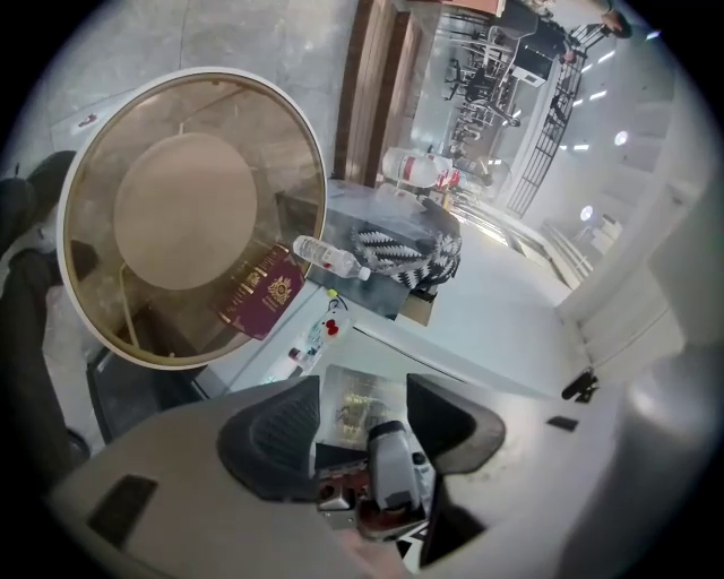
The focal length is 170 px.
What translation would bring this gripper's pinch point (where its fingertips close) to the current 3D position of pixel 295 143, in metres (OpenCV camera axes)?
(-0.175, -0.412, 0.213)

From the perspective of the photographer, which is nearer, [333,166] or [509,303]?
[333,166]

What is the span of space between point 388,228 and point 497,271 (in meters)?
1.770

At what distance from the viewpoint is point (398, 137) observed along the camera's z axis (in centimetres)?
123.0

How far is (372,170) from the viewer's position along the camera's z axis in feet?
4.121

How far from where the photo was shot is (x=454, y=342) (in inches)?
38.27

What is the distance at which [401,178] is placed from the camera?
4.259 ft

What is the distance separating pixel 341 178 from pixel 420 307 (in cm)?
105.8

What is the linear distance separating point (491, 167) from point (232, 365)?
725.5 centimetres

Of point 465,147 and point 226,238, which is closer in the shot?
point 226,238

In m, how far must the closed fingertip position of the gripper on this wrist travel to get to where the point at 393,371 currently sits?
1.027

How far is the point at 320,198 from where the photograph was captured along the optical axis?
19.10 inches

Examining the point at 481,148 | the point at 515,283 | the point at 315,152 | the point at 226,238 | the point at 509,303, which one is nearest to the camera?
the point at 315,152

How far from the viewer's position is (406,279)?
0.712 metres

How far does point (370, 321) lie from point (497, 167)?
662.0cm

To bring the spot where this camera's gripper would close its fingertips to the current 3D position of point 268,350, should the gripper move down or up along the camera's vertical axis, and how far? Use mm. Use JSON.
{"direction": "down", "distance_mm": 251}

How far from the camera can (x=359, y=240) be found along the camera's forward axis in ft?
2.323

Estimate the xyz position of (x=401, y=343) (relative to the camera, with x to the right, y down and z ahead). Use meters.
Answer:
(0.242, 0.353, 1.085)

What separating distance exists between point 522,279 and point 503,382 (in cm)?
152.1

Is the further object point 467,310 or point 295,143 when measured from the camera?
point 467,310

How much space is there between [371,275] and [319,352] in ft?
1.783

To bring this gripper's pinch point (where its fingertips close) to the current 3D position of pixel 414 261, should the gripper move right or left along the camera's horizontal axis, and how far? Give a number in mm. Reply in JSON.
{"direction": "right", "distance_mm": 189}

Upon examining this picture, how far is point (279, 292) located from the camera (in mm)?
428

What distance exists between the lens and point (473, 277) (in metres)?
1.489

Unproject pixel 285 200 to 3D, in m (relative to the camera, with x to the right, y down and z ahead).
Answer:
(-0.252, -0.287, 0.484)

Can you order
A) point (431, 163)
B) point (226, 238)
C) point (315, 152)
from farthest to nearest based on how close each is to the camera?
1. point (431, 163)
2. point (226, 238)
3. point (315, 152)

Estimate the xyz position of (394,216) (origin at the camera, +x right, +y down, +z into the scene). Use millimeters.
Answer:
(137, -337, 740)
